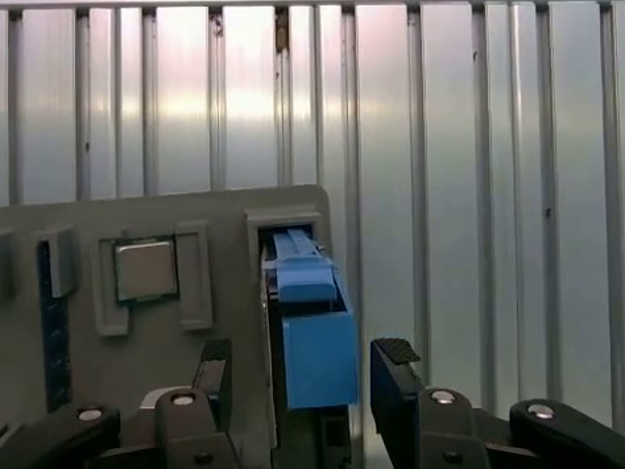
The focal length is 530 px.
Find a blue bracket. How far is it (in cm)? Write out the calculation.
Position in the image: (321, 336)
Edge pixels: (283, 322), (351, 311)
Size in pixels = √((351 - 283)² + (322 - 311)²) = 69 px
Actual size ≈ 2.0 cm
Depth = focal length × actual size / size in pixels = 530 × 2.0 / 69 = 15.4 cm
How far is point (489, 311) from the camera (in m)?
0.314
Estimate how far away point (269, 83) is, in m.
0.314
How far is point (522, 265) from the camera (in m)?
0.314
